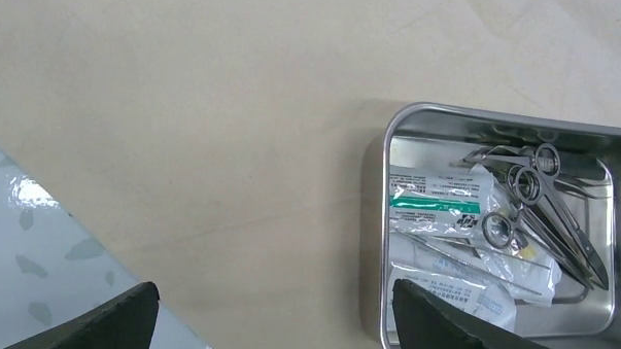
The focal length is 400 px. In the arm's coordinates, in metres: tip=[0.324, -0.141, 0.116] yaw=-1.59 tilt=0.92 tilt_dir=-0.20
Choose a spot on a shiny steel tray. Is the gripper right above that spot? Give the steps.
Shiny steel tray: pixel (427, 135)
Spot straight below the gripper: (244, 270)
Error right in the picture ≈ 0.125 m
Error up in the picture ≈ 0.091 m
Picture right, in the arm's axes = (cos(yaw), sin(yaw)) = (cos(-1.59), sin(-1.59)) = (-0.019, -1.000)
Picture up, in the arm's axes = (-sin(yaw), cos(yaw)) = (1.000, -0.019)
Move = error right · picture right + error up · picture up = 0.125 · (-0.019, -1.000) + 0.091 · (1.000, -0.019) = (0.089, -0.127) m
New position = tip + move = (0.324, -0.141) + (0.089, -0.127) = (0.413, -0.268) m
Length of the move = √(0.089² + (-0.127)²) = 0.155 m
Lined up (within 0.02 m)? 0.155 ≥ 0.02, so no
